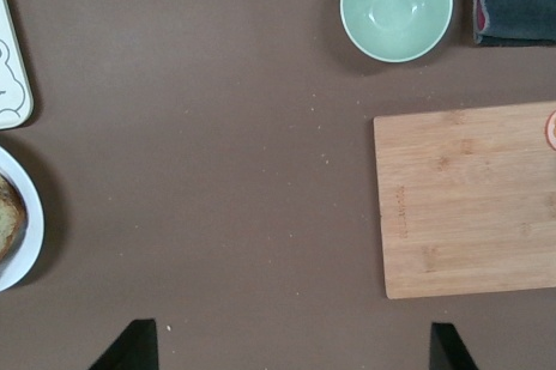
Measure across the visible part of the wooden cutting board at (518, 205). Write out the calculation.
True size: about 23.8 cm
Edges: (511, 105), (525, 289)
Size in the image = sqrt((525 - 511)^2 + (289 - 105)^2) = 185 px
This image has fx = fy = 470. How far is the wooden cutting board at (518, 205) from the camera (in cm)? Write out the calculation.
Depth = focal length * true size / size in the image = 470 * 23.8 / 185 = 60.5 cm
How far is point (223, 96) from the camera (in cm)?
57.6
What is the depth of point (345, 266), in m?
0.612
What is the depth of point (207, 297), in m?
0.630
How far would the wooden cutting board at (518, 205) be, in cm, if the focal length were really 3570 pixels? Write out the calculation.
Depth = focal length * true size / size in the image = 3570 * 23.8 / 185 = 459.3 cm
